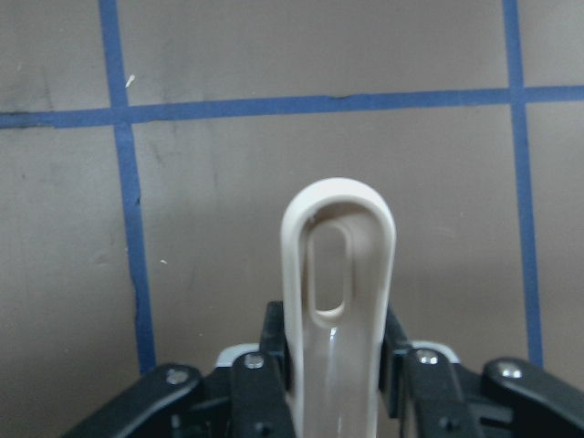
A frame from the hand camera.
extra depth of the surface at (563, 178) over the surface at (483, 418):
188 millimetres.
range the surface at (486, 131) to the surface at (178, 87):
186 millimetres.
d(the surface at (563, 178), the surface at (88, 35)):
297 millimetres.
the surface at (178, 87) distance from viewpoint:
246 millimetres.
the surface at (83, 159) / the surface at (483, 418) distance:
238 millimetres.
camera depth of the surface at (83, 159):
243 millimetres.
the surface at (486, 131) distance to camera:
261 millimetres.
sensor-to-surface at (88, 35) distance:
242 millimetres.
